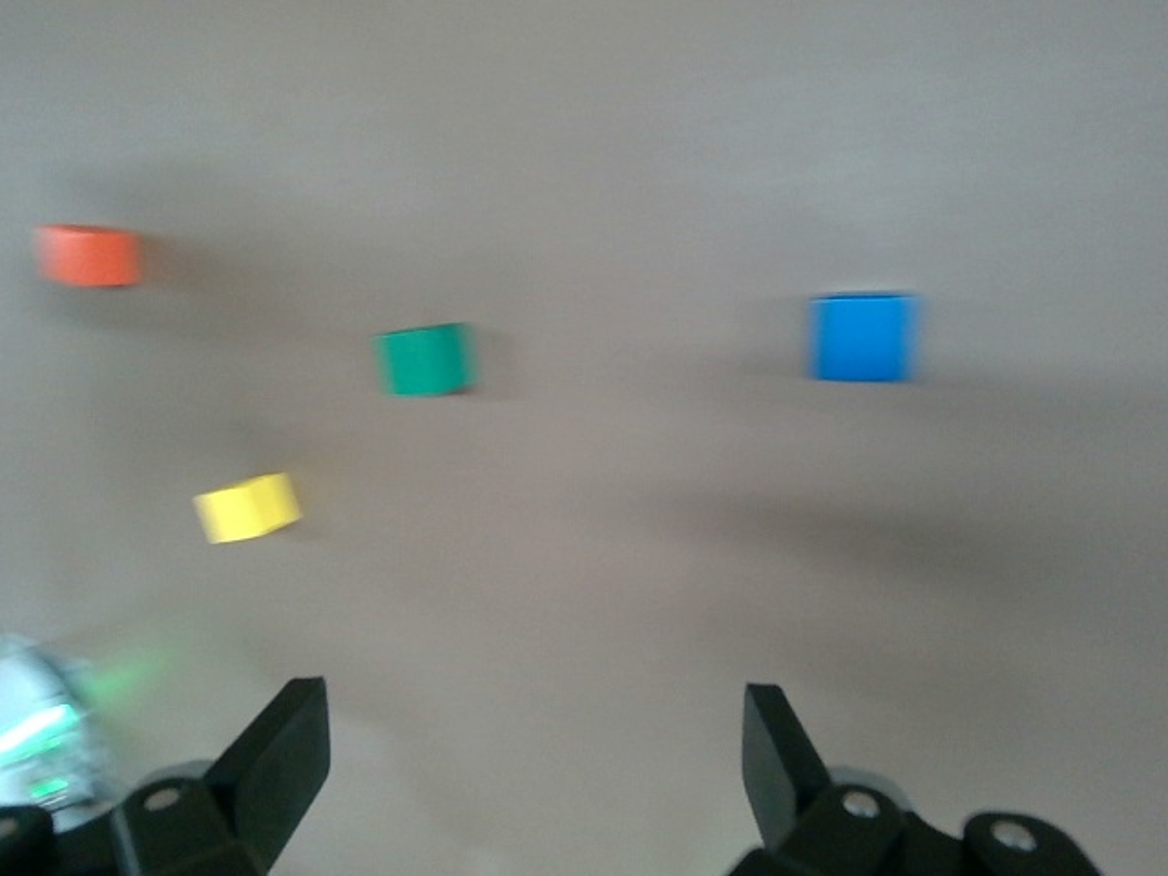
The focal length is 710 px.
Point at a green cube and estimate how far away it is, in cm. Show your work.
Location: (427, 360)
Opposite edges: (380, 367), (473, 355)
Span in pixels = sqrt((473 - 380)^2 + (367 - 355)^2) = 94 px
Real span: about 7.2 cm
Depth = focal length * real span / span in pixels = 710 * 7.2 / 94 = 54.4 cm
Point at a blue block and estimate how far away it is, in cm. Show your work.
Location: (862, 333)
Opposite edges: (813, 337), (915, 337)
Span in pixels = 915 - 813 = 102 px
Real span: about 5.6 cm
Depth = focal length * real span / span in pixels = 710 * 5.6 / 102 = 39.0 cm
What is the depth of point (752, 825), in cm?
57.6
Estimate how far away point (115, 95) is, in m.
0.65
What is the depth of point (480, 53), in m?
0.50
